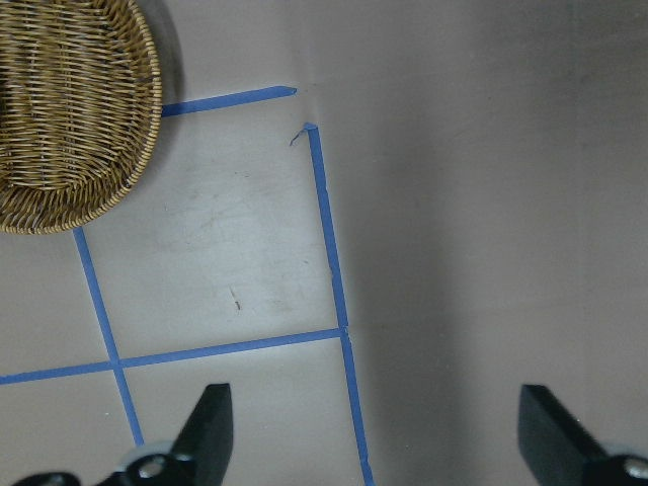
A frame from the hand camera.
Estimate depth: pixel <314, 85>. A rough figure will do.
around 0.42 m
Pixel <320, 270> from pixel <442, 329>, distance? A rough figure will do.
around 0.14 m
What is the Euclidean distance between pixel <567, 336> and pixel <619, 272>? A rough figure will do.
around 0.08 m
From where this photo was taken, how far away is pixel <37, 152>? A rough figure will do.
around 0.43 m
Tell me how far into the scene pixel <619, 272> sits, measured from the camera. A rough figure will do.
around 0.46 m
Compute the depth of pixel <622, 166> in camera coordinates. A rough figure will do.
around 0.43 m
